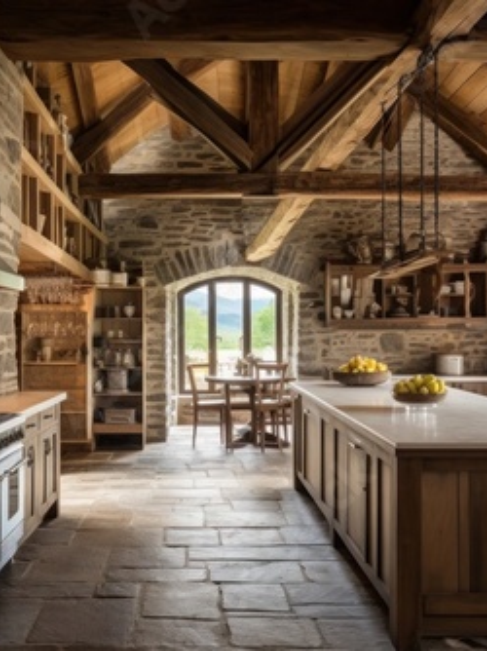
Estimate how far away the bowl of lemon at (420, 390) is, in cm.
356.1
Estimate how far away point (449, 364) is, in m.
7.711
